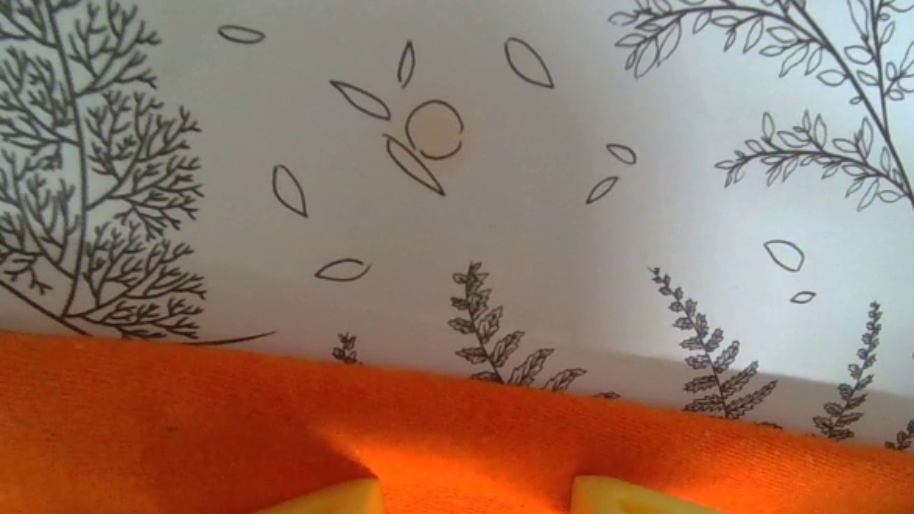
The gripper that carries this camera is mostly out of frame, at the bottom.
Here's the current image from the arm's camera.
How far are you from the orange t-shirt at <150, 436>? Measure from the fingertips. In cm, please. 4.8
